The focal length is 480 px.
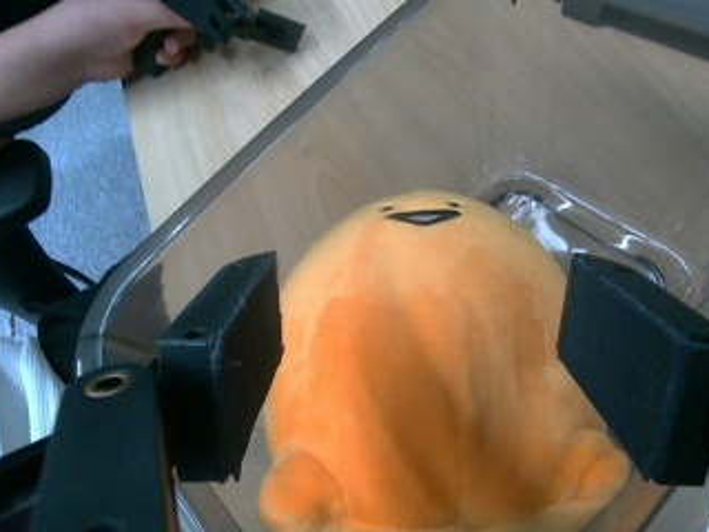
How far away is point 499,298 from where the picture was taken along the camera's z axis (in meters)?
0.15

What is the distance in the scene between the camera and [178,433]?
0.07m

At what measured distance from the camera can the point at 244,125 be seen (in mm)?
364

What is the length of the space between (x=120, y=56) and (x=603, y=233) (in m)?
0.38

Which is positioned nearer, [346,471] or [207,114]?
[346,471]

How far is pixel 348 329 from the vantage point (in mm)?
139

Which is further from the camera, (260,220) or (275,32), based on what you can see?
(275,32)

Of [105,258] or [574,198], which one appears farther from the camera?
[105,258]

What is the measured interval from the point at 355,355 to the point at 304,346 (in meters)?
0.02

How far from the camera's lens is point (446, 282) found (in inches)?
5.86

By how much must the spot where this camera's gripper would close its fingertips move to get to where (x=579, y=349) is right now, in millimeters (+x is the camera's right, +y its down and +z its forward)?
(34, 11, -12)

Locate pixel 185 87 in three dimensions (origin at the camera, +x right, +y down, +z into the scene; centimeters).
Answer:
(-14.0, -14.8, 40.3)

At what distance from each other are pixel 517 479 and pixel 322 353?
0.06 m

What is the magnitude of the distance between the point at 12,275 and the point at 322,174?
338 mm

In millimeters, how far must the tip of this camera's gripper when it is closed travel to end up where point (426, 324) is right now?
24

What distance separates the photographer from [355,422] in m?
0.13

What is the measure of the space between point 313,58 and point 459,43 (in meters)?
0.11

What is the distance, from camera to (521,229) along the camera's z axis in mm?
185

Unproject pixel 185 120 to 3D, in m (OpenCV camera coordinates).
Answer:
(-0.133, -0.115, 0.385)

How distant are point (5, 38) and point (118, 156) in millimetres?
1095

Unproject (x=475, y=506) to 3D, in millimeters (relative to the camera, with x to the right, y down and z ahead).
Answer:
(33, 66, 130)

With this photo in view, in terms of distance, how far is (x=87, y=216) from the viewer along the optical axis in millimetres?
1302

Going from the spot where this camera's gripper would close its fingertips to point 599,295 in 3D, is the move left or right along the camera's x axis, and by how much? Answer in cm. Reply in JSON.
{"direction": "right", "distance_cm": 3.4}

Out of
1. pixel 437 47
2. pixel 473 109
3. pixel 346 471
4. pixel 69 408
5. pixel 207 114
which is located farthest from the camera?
pixel 207 114

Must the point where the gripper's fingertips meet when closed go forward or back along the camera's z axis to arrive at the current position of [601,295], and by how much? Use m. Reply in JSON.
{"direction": "back", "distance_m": 0.022}

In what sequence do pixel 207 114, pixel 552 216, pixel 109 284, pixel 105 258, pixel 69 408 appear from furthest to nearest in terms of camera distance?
pixel 105 258 > pixel 207 114 > pixel 552 216 > pixel 109 284 > pixel 69 408

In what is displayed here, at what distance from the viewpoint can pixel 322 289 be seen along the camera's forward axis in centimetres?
16.5
